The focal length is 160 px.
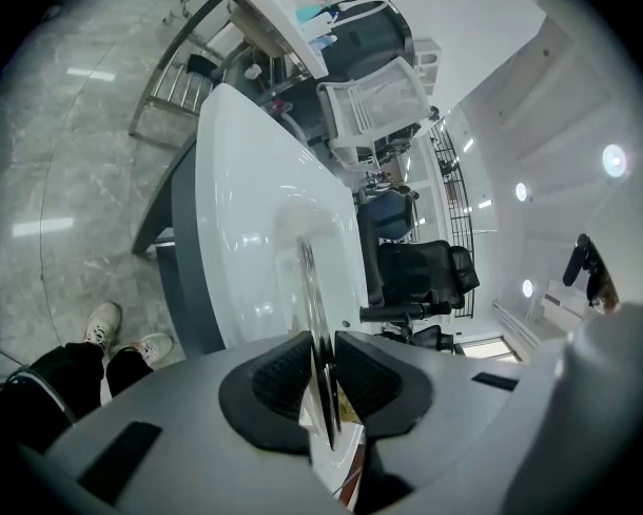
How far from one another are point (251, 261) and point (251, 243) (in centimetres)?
1.6

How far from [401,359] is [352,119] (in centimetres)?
101.0

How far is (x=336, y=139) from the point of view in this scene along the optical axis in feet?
2.270

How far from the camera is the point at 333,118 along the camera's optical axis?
2.202 feet

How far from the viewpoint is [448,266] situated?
94.7cm

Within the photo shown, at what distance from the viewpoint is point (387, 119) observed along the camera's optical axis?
0.611 metres

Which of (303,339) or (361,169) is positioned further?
(361,169)

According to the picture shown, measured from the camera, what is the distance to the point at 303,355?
0.091 m

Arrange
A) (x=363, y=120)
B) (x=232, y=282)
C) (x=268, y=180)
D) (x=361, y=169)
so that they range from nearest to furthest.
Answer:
(x=232, y=282)
(x=268, y=180)
(x=363, y=120)
(x=361, y=169)

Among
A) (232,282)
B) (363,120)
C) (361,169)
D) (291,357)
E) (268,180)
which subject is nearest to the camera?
(291,357)

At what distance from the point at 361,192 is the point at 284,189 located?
1.089m

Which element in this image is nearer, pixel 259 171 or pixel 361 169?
pixel 259 171

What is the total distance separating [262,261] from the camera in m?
0.139

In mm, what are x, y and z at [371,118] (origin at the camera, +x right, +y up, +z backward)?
(263, 728, -652)

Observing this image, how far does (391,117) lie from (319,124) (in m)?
0.561

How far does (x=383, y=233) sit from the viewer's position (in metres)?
1.078

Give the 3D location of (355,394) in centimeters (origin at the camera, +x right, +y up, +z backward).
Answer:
(2.0, -7.9, -7.5)

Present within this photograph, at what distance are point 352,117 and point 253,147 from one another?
87.9 cm

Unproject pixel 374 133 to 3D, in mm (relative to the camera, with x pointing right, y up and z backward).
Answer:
(272, 632, -664)

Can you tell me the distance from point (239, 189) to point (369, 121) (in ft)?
2.966

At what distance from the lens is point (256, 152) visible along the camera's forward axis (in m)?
0.135

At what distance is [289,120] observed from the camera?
0.883m
